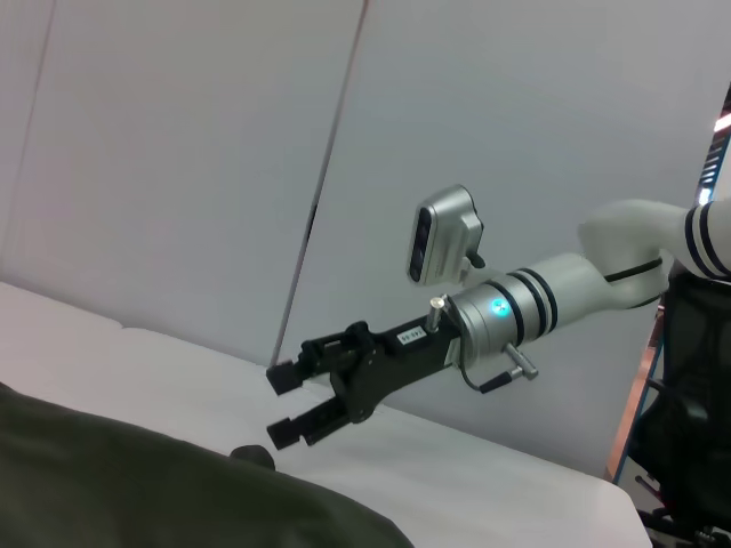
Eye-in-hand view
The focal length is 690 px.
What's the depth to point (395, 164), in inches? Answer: It's roughly 31.7 inches from the lens.
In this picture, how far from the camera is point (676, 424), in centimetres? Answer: I'd say 202.6 centimetres.
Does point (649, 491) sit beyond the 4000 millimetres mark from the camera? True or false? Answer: False
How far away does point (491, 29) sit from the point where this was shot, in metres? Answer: Approximately 0.777 metres.
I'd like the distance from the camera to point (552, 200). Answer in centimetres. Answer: Looks like 77.3 centimetres.
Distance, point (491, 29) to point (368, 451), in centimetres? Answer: My estimate is 47.8 centimetres.
